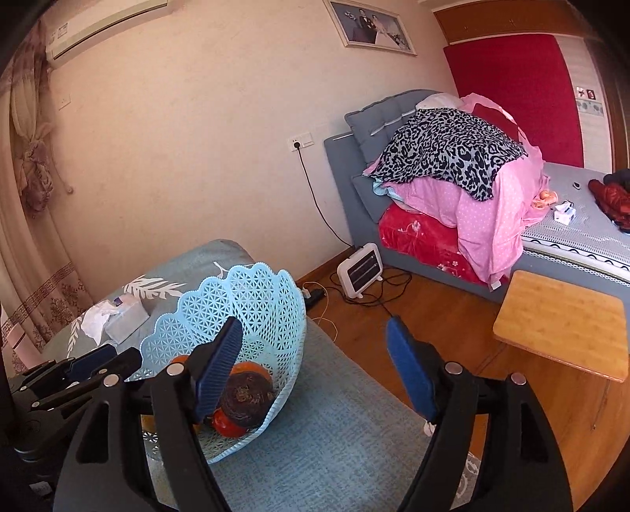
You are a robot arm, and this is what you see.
Input: Would the spot at pixel (375, 144) be more than 60 centimetres from the camera in this shot?
Output: Yes.
Input: Which is closer: the spot at pixel (214, 95), the spot at pixel (338, 246)?
Output: The spot at pixel (214, 95).
Input: ok so the spot at pixel (462, 334) and the spot at pixel (165, 219), which one is further away from the camera in this shot
Output: The spot at pixel (165, 219).
Input: What's the camera depth reading for the spot at pixel (375, 258)? Use cm.
Output: 143 centimetres.
